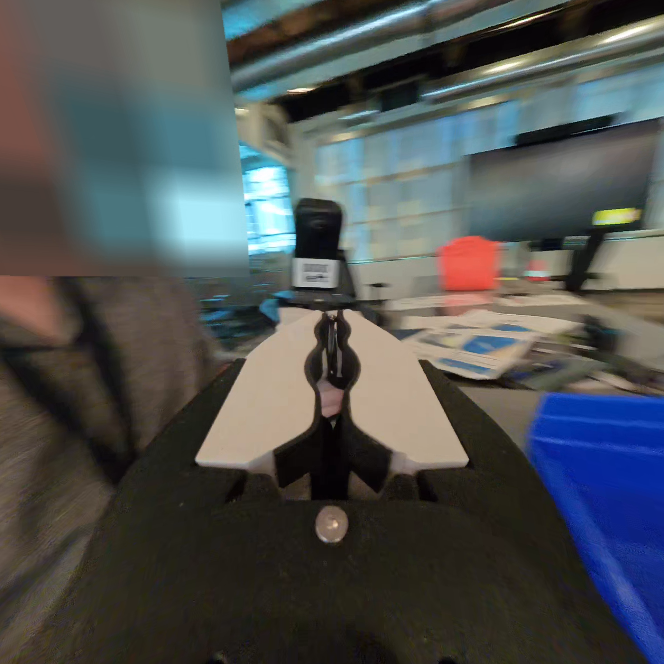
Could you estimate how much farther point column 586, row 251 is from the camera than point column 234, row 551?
That's about 178 centimeters.
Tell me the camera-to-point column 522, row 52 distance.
Roughly 333 centimeters from the viewpoint.
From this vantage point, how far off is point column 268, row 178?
Estimated at 484 centimeters.
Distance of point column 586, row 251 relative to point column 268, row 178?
Just about 462 centimeters.
